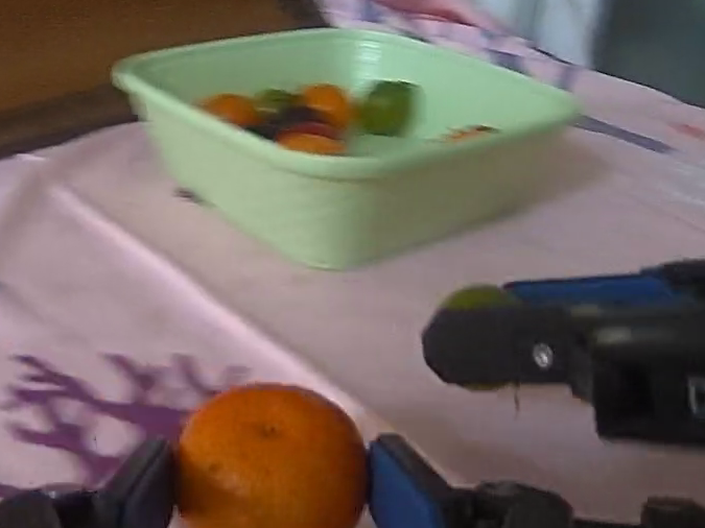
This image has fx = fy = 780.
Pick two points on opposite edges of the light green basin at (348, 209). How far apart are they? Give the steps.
Physical size: about 19.2 cm
Edge pixels: (167, 173), (576, 107)
Size in pixels = sqrt((576 - 167)^2 + (173 - 107)^2) = 414 px
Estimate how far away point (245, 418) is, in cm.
14.4
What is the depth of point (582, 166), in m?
0.407
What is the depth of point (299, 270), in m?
0.300
